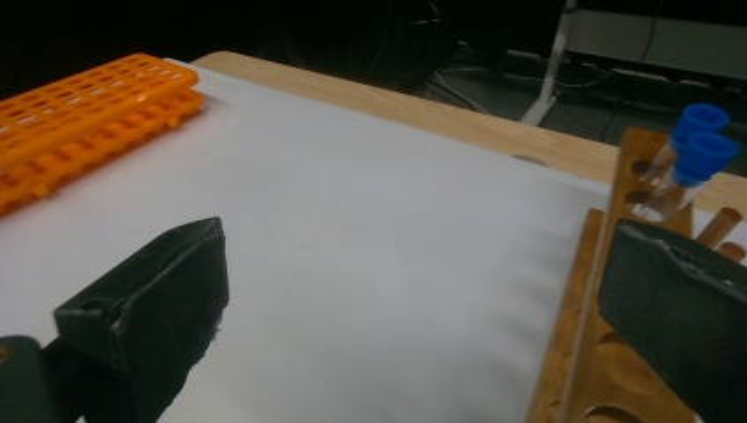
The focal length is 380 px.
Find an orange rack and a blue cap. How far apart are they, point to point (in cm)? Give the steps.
Orange rack: at (78, 120), depth ≈ 35.6 cm
Blue cap: at (709, 148), depth ≈ 15.6 cm
Difference in the image plane ≈ 41.8 cm
Depth difference = 35.6 - 15.6 = 20.0 cm
Distance = √(difference in the image plane² + depth difference²) = √(41.8² + 20.0²) = 46.3 cm
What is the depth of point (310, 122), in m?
0.424
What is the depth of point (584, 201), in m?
0.311
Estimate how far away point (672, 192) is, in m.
0.170
